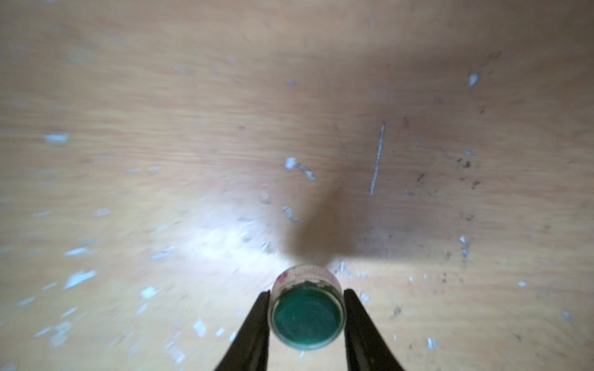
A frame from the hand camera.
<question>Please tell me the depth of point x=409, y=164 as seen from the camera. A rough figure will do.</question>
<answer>0.10 metres</answer>
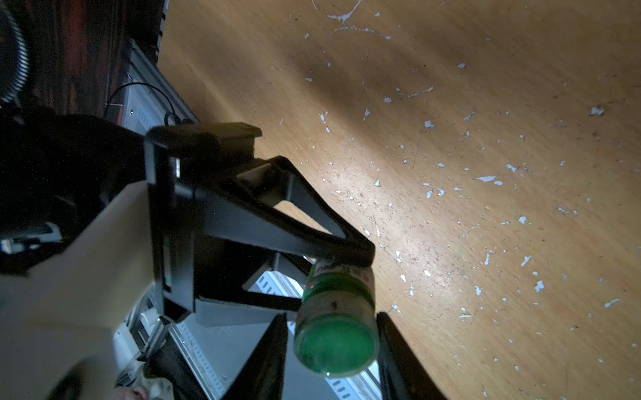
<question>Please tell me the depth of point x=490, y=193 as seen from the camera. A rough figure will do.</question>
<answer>0.21 metres</answer>
